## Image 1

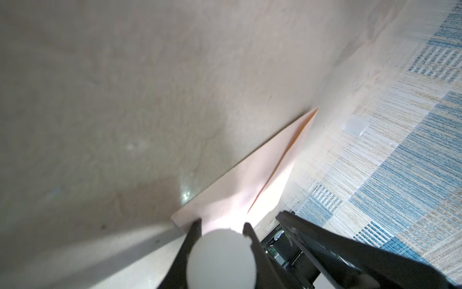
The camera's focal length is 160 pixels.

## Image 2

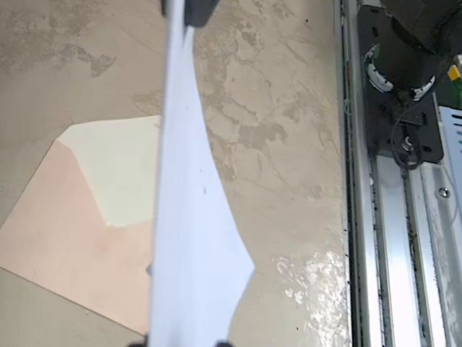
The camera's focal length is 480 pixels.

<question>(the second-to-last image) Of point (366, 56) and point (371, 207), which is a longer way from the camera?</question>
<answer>point (371, 207)</answer>
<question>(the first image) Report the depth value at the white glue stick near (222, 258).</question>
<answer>5.6 centimetres</answer>
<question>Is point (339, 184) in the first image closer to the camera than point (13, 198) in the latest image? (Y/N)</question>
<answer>N</answer>
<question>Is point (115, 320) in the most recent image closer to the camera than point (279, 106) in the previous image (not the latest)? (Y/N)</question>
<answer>N</answer>
